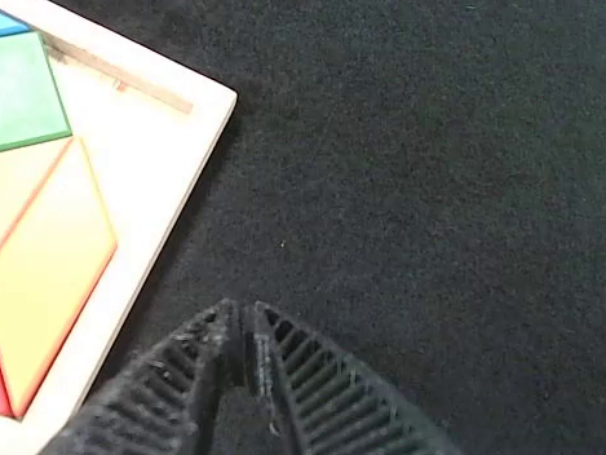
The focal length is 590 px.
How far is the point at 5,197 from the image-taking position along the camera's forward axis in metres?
0.159

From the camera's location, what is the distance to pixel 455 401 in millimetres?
174

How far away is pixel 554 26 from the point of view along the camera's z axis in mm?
240

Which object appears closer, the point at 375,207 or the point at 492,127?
the point at 375,207

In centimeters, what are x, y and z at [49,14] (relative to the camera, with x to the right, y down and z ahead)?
(-7.7, -6.5, 18.0)

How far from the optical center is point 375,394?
10.2 centimetres

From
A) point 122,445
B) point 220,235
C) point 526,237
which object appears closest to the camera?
point 122,445

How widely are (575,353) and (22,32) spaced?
199 millimetres

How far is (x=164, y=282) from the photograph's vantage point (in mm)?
166

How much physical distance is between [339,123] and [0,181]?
0.345ft

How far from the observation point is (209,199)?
0.178 meters

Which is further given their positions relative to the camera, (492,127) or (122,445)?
(492,127)

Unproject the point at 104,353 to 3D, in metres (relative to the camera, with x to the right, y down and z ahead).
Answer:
(-0.052, 0.033, 0.153)

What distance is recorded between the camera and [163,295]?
6.47 inches

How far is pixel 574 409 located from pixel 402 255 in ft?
0.231

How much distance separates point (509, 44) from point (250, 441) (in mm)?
175

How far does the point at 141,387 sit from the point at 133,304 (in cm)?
6.3

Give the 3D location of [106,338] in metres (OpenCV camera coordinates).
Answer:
(-0.051, 0.029, 0.151)

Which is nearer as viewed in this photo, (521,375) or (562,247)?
(521,375)

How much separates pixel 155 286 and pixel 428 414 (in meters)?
0.087

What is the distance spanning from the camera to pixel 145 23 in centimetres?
19.4

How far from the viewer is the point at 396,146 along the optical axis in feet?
0.660

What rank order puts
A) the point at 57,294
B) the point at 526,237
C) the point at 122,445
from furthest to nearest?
the point at 526,237, the point at 57,294, the point at 122,445
